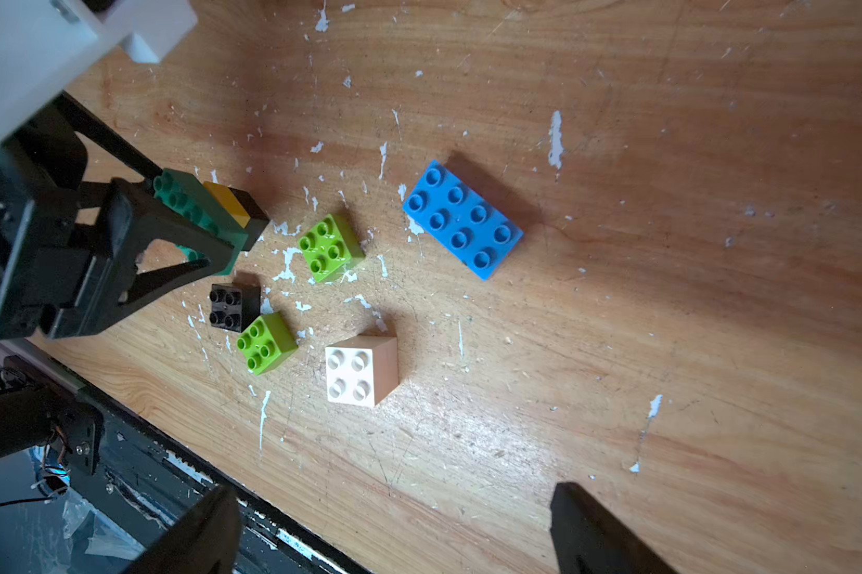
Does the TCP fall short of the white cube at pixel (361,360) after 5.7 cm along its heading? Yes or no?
yes

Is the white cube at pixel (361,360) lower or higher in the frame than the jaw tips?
higher

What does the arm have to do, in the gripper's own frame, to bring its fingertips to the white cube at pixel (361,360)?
2.0 cm left / 2.8 cm down / 10.3 cm forward

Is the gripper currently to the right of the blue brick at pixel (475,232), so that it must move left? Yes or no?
no

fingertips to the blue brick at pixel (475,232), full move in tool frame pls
4.3 cm right / 3.5 cm up / 12.4 cm forward

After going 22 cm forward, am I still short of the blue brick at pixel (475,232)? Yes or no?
no

